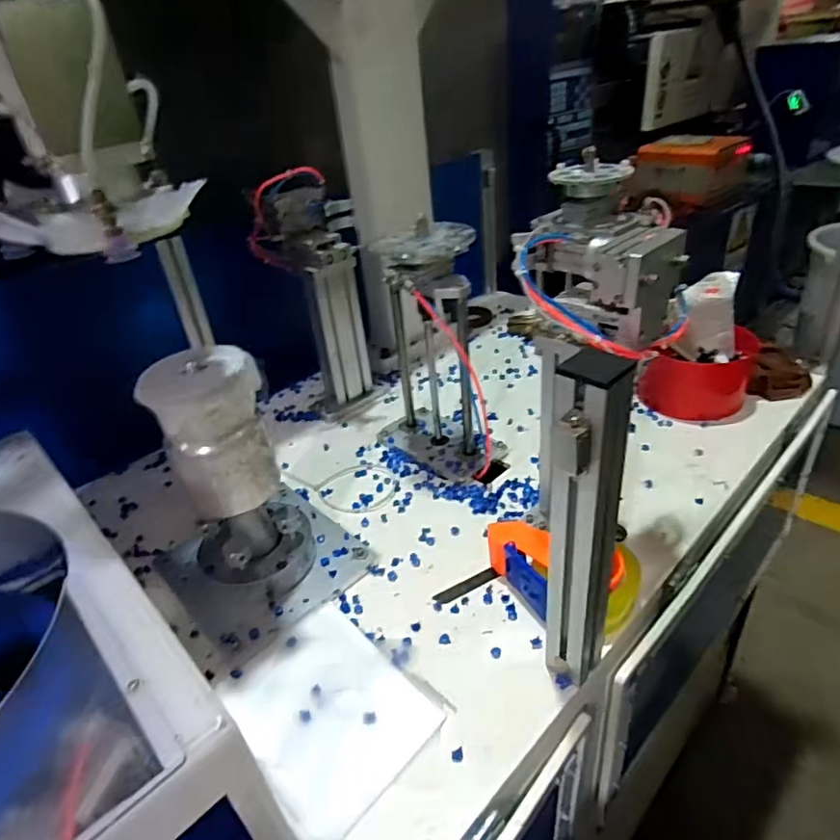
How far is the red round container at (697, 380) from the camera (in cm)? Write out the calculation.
Edge pixels: (637, 392), (761, 347)
Real size ≈ 21.9 cm
Size in pixels = √((761 − 637)² + (392 − 347)²) = 132 px
Focal length ≈ 560 px
Depth = focal length × real size ÷ size in pixels = 560 × 21.9 ÷ 132 = 92.9 cm
